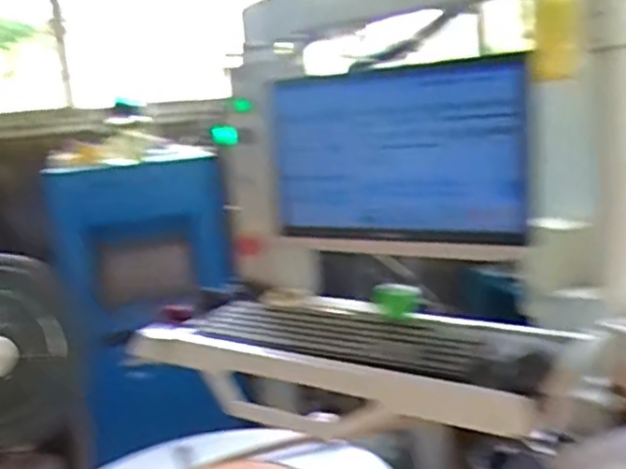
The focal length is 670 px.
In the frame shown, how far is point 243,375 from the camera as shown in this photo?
91.4 cm

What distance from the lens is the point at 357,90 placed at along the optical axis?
1.098 m

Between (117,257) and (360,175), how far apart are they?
1012mm

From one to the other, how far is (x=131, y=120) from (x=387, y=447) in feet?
4.166

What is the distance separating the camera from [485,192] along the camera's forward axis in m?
1.039

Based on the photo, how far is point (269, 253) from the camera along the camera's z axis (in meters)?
1.291

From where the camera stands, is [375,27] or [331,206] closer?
[331,206]

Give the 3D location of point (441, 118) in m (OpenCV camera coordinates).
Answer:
(0.203, -0.184, 1.054)

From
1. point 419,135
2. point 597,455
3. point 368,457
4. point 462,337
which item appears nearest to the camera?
point 597,455

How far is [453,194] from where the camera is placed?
105.7cm

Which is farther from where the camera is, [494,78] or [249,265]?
[249,265]

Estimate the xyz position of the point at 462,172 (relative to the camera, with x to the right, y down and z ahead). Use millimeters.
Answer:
(235, -97, 1043)

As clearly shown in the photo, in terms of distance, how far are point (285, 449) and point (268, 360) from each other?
0.505 metres

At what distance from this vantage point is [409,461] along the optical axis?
6.800ft

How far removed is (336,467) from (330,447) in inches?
1.82

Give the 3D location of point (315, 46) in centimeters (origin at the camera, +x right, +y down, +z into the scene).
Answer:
(0.6, -51.8, 183.1)

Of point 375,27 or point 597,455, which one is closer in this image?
point 597,455

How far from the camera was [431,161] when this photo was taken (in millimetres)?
1062

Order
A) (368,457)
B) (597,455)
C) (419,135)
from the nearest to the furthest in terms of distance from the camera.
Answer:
(597,455) < (419,135) < (368,457)

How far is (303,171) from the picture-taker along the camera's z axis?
1.148 meters

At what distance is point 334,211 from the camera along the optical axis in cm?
111.5

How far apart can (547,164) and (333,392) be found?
0.615m

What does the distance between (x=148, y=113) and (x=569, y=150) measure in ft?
4.097
